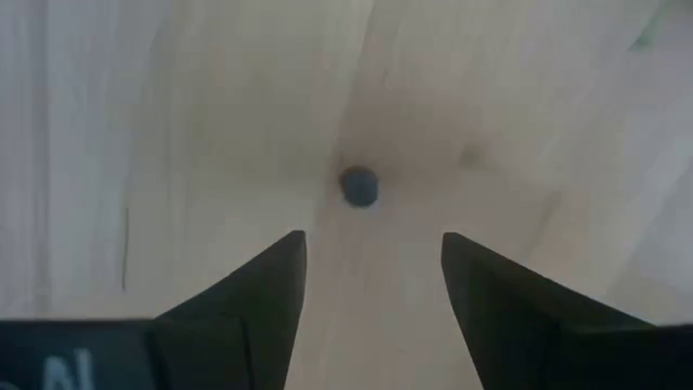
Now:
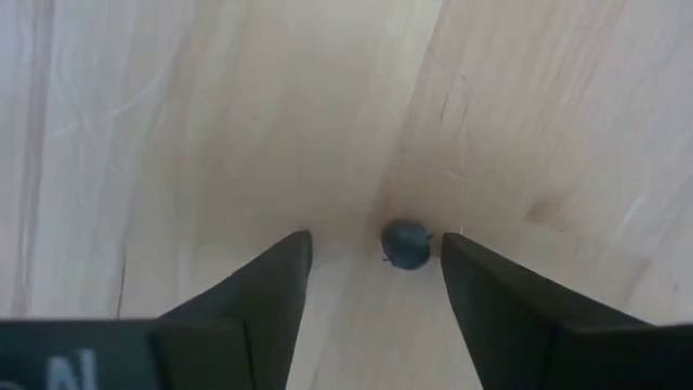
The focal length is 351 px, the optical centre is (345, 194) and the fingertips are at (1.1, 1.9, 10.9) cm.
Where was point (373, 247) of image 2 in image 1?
[333, 189]
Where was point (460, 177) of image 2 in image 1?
[401, 127]
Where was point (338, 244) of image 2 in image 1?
[305, 186]
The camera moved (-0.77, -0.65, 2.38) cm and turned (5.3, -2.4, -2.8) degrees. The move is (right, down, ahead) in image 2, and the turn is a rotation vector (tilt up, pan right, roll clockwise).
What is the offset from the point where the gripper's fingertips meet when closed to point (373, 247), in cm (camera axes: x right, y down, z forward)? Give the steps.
Match in image 1: (333, 189)
Lens distortion: small
Corrected for the turn = (333, 189) rotated by (-5.3, 2.4, 2.8) degrees = (347, 221)
Disparity in x = 347 - 373 = -26 px
Pixels from centre = 347 - 345 = 2 px
Depth = (focal length * move right - pixels from centre * move ahead) / disparity = (351 * (-0.77) - 2 * 2.38) / (-26) = (-270.27 - 4.76) / (-26) = -275.03 / (-26) = 10.6 cm
Right of the camera = (x - centre x) * depth / focal length = (373 - 345) * 10.6 / 351 = 0.8 cm
Down from the camera = (y - centre y) * depth / focal length = (247 - 194) * 10.6 / 351 = 1.6 cm
From the fingertips = (right, down, depth) - fingertips = (0.8, 1.6, 10.6) - (1.1, 1.9, 10.9) = (-0.3, -0.3, -0.3) cm
Between the fingers? yes
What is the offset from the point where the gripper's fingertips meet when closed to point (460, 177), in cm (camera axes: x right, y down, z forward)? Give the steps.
Match in image 1: (401, 127)
Lens distortion: small
Corrected for the turn = (401, 127) rotated by (-5.3, 2.4, 2.8) degrees = (418, 163)
Disparity in x = 418 - 460 = -42 px
Pixels from centre = 418 - 345 = 73 px
Depth = (focal length * move right - pixels from centre * move ahead) / disparity = (351 * (-0.77) - 73 * 2.38) / (-42) = (-270.27 - 173.74) / (-42) = -444.01 / (-42) = 10.6 cm
Right of the camera = (x - centre x) * depth / focal length = (460 - 345) * 10.6 / 351 = 3.5 cm
Down from the camera = (y - centre y) * depth / focal length = (177 - 194) * 10.6 / 351 = -0.5 cm
From the fingertips = (right, down, depth) - fingertips = (3.5, -0.5, 10.6) - (1.1, 1.9, 10.9) = (2.4, -2.4, -0.3) cm
Between the fingers? no
